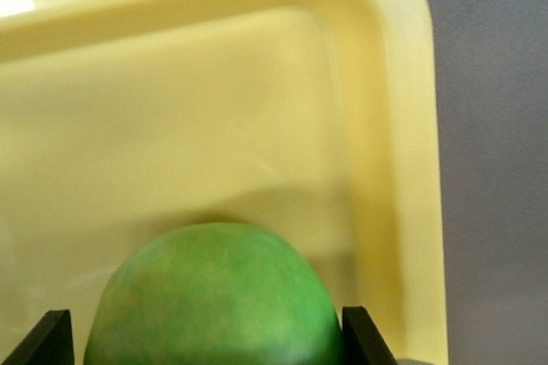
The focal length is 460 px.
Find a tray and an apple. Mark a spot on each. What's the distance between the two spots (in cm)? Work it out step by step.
Tray: at (60, 112), depth ≈ 16.1 cm
Apple: at (215, 337), depth ≈ 11.7 cm
Offset in the image plane ≈ 8.4 cm
Depth offset = 16.1 - 11.7 = 4.4 cm
Distance = √(offset in the image plane² + depth offset²) = √(8.4² + 4.4²) = 9.5 cm
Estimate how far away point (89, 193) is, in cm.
17.1
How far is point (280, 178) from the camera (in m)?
0.166
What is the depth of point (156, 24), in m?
0.147
